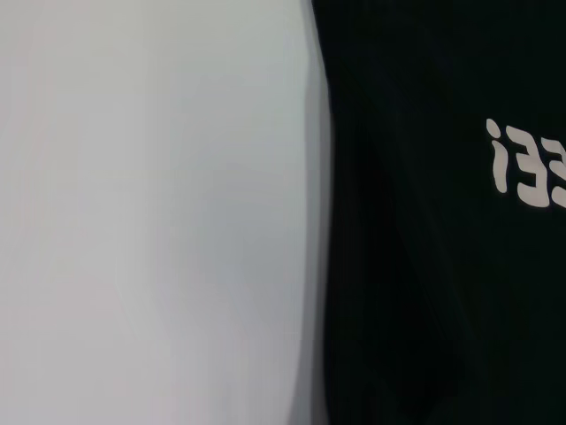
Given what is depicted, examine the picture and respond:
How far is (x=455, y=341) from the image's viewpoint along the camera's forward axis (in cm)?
20.9

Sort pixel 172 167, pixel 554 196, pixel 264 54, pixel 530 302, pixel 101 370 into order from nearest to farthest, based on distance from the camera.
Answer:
pixel 101 370 → pixel 172 167 → pixel 264 54 → pixel 530 302 → pixel 554 196

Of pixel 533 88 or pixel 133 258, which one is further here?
pixel 533 88

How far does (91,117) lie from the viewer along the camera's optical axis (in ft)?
0.607

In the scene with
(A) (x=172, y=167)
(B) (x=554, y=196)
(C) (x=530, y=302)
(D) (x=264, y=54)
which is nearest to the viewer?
(A) (x=172, y=167)

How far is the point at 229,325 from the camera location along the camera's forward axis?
190 millimetres

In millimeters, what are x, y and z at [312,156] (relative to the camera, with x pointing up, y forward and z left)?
(27, 242, -16)

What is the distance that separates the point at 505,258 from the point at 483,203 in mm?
32

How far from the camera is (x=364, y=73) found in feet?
0.887

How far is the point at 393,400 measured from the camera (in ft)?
0.690

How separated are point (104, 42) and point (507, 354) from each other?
23.4 cm

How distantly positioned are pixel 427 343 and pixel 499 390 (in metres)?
0.074

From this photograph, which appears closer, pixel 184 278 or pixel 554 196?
pixel 184 278

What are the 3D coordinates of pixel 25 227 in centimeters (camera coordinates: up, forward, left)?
(-0.3, 16.1, 7.5)

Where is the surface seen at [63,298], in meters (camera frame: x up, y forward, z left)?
(-0.025, 0.161, 0.063)

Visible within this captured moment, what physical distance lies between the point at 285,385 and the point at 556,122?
1.025ft

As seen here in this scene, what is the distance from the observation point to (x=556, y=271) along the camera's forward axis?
1.071 feet

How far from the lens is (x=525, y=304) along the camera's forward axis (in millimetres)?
296

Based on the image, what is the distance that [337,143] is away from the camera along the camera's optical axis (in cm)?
25.1

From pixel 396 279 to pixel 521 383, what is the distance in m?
0.105

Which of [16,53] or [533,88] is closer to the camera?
[16,53]

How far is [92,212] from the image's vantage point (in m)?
0.174

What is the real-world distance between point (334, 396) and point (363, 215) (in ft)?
0.249
